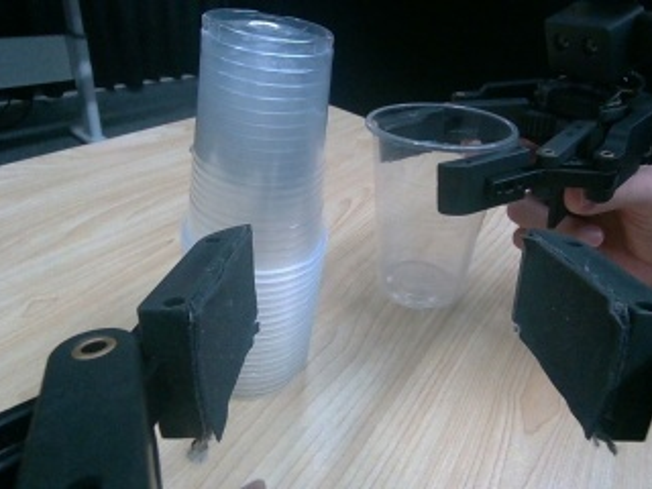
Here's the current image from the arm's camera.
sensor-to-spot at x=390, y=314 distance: 316 millimeters
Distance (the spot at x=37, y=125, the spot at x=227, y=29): 2035 millimeters
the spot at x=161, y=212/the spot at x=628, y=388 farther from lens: the spot at x=161, y=212
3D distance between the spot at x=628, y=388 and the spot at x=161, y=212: 371 millimeters
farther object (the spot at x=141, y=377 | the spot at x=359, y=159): the spot at x=359, y=159
